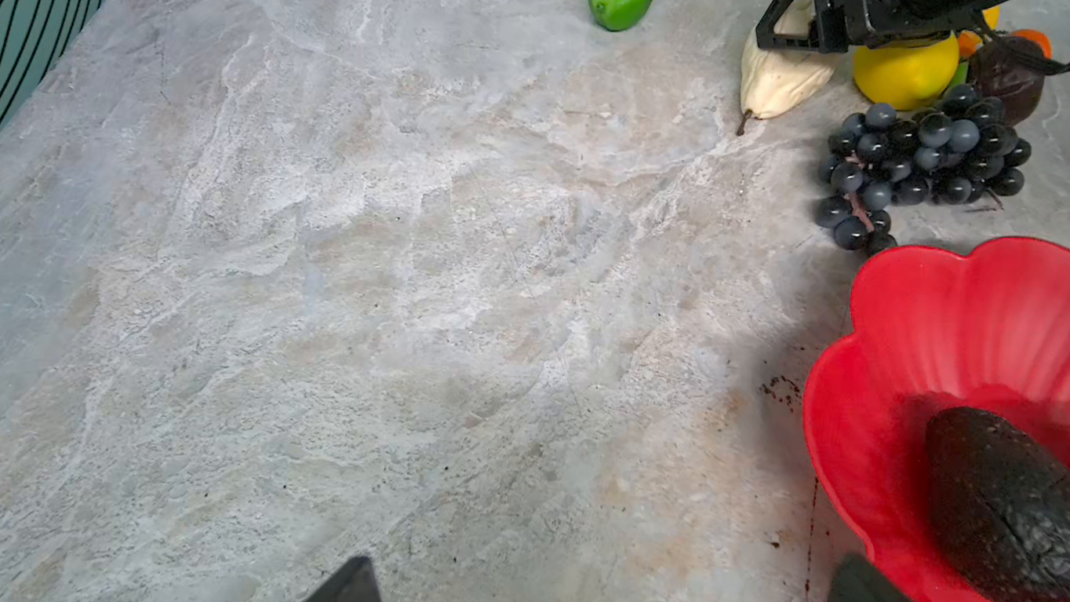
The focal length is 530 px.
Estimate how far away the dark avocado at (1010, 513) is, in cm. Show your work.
Real span: about 6.0 cm
Opposite edges: (956, 570), (1060, 462)
Span in the image = sqrt((1060 - 956)^2 + (570 - 462)^2) = 150 px
Depth = focal length * real span / span in the image = 530 * 6.0 / 150 = 21.2 cm
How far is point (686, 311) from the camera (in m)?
0.306
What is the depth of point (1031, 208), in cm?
37.5
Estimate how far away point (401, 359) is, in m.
0.279
